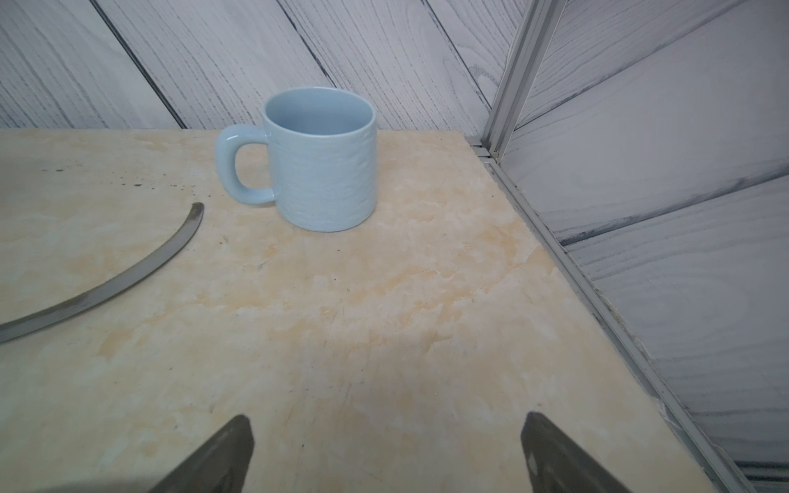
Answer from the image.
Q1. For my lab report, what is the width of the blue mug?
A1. I'd say 0.118 m.

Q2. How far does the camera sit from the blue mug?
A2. It's roughly 0.198 m from the lens.

